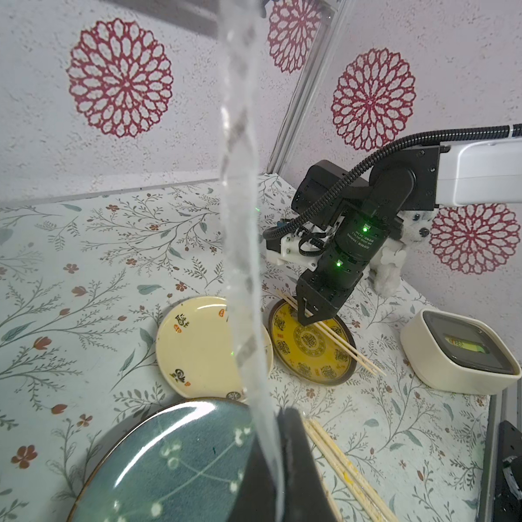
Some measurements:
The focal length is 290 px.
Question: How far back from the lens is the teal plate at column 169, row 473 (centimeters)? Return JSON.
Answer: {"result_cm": 26.6}

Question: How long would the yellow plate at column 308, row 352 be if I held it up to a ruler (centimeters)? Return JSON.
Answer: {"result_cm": 13.7}

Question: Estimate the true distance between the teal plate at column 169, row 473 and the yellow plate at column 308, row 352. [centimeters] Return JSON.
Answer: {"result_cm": 23.0}

